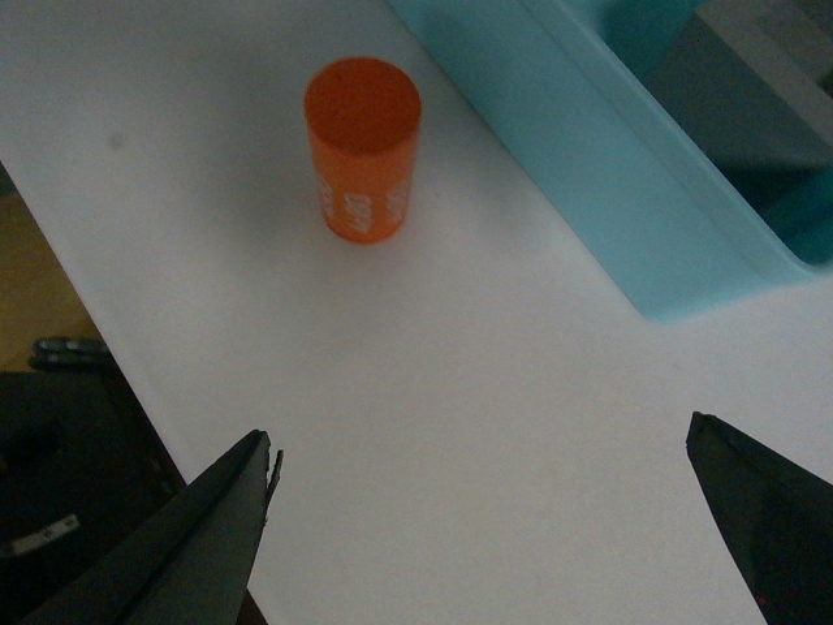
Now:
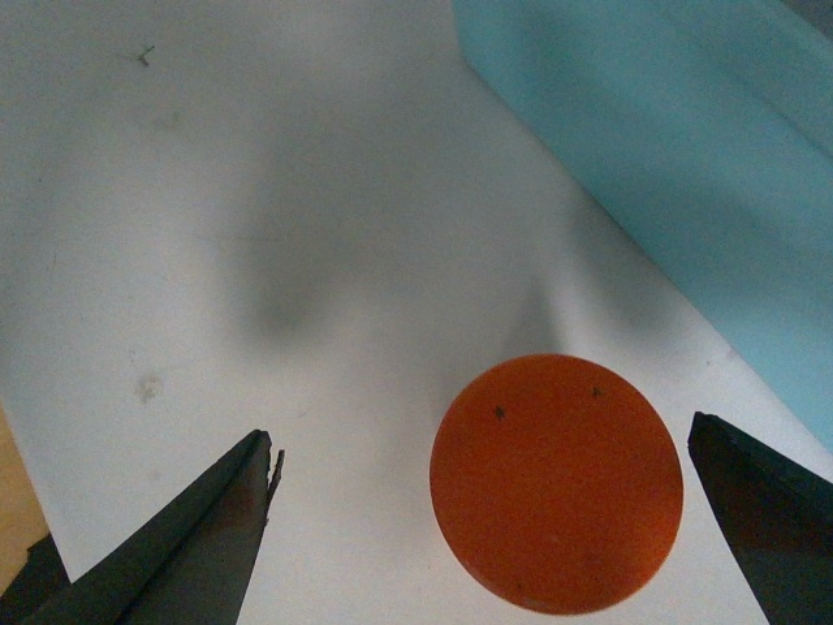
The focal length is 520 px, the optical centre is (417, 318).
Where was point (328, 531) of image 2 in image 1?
[238, 236]
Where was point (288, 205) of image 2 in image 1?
[215, 40]
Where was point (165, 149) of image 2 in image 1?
out of view
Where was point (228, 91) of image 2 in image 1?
out of view
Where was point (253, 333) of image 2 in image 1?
[189, 119]
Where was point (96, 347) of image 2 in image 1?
[70, 118]
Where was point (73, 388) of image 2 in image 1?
[53, 144]
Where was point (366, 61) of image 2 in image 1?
out of view
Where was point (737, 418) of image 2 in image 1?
[489, 190]
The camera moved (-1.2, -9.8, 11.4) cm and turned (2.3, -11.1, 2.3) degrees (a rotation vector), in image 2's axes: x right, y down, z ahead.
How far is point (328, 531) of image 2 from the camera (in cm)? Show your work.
Match in image 1: (238, 236)
Lens distortion: small
With the camera's turn undone = (238, 236) rotated by (-2.3, 11.1, -2.3) degrees = (343, 265)
Shift in y = 265 - 531 = -266 px
Pixels from centre = 265 - 318 = -53 px
Depth = (focal length * move down - pixels from centre * move ahead) / shift = (520 * (-9.8) - (-53) * 11.4) / (-266) = (-5096 - (-604.2)) / (-266) = -4491.8 / (-266) = 16.9 cm
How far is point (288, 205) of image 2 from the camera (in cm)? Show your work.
Match in image 1: (215, 40)
Lens distortion: small
With the camera's turn undone = (215, 40) rotated by (-2.3, 11.1, -2.3) degrees = (317, 86)
Shift in y = 86 - 205 = -119 px
Pixels from centre = 86 - 318 = -232 px
Depth = (focal length * move down - pixels from centre * move ahead) / shift = (520 * (-9.8) - (-232) * 11.4) / (-119) = (-5096 - (-2644.8)) / (-119) = -2451.2 / (-119) = 20.6 cm
